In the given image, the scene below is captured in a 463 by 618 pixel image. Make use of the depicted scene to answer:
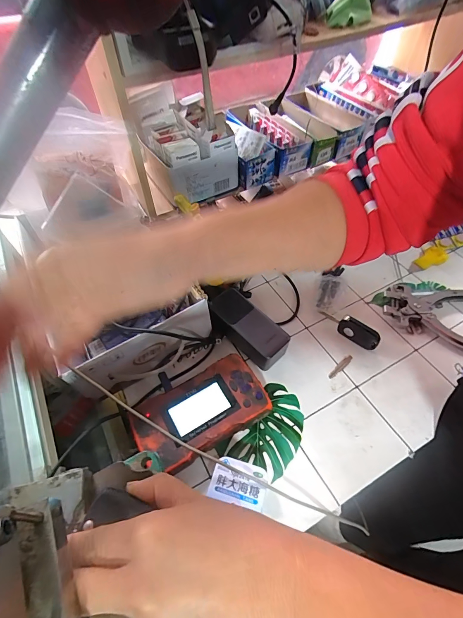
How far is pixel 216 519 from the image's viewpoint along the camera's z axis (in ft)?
0.556

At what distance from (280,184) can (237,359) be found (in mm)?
426

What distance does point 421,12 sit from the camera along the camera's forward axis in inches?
19.59

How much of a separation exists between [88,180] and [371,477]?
20.71 inches

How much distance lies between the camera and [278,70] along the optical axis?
63.7 cm

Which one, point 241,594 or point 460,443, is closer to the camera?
point 241,594

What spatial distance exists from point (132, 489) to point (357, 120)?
703 millimetres

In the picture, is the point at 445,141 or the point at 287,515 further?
the point at 287,515

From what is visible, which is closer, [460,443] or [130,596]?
[130,596]

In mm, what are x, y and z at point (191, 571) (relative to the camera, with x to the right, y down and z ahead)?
(-19, 122, 147)

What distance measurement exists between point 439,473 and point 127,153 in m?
0.588

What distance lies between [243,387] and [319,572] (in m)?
0.274

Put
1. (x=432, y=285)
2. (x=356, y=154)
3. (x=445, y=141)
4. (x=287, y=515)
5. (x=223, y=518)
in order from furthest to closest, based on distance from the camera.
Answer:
1. (x=432, y=285)
2. (x=287, y=515)
3. (x=356, y=154)
4. (x=445, y=141)
5. (x=223, y=518)

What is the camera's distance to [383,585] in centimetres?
15.2

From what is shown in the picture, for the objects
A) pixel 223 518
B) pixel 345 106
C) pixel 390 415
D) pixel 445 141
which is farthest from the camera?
pixel 345 106

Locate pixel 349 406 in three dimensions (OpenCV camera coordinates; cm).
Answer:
(16.4, 13.6, 44.3)

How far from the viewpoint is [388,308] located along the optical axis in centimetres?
50.8

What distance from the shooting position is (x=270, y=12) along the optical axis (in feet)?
1.243

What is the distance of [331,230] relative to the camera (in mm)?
264

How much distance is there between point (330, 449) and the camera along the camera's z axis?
1.335ft

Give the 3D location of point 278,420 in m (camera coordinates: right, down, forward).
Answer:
(0.064, 0.153, 0.434)

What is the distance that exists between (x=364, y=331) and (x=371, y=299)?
0.355ft

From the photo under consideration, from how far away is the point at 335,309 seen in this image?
528 millimetres
